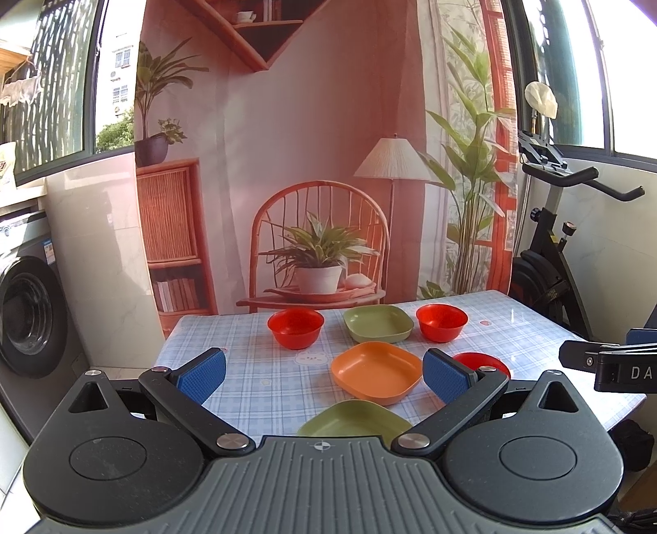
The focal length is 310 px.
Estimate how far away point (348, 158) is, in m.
0.772
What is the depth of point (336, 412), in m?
0.397
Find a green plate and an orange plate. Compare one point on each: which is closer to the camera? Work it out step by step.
Green plate: pixel (384, 323), depth ≈ 66.8 cm
Orange plate: pixel (377, 371), depth ≈ 51.4 cm
Compare the depths: 51.4 < 66.8
Closer: orange plate
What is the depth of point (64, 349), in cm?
93.5
